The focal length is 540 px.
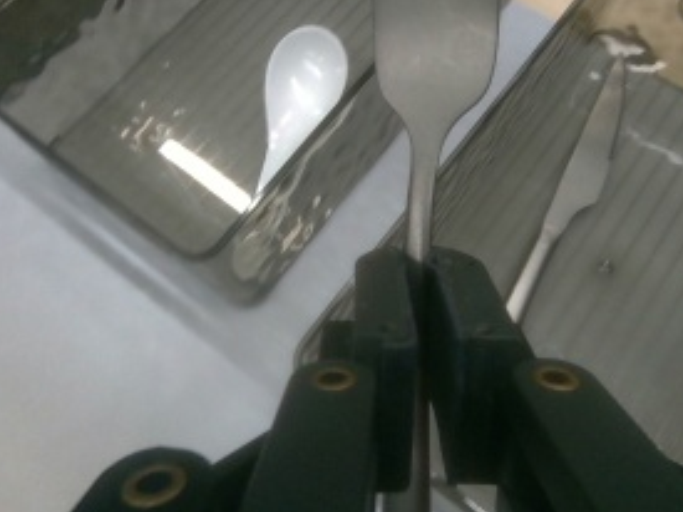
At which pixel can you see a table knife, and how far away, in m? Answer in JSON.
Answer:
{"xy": [574, 200], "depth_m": 0.264}

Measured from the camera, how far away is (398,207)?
0.274 metres

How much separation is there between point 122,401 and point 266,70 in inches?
6.98

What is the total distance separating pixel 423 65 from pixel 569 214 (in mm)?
204

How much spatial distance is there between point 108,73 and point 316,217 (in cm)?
15.1

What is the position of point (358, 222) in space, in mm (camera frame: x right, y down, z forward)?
(9, -17, 273)

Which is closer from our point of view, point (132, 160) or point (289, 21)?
point (132, 160)

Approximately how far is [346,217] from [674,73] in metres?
0.198

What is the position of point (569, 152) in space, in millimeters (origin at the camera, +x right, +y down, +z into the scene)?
(120, -54, 278)

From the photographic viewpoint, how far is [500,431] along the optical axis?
7.1 cm

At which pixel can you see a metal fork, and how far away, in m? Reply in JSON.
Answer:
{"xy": [433, 50], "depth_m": 0.084}

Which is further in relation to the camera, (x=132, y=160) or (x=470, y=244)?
(x=132, y=160)

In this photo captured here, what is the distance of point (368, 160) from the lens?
27.0 centimetres

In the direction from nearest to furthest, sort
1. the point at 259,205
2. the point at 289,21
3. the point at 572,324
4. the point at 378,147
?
the point at 259,205 < the point at 572,324 < the point at 378,147 < the point at 289,21

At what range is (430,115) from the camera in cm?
8.5

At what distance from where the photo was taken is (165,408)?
0.248m

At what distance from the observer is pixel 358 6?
318 millimetres

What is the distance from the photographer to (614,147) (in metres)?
0.275

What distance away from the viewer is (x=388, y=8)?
8.5 cm
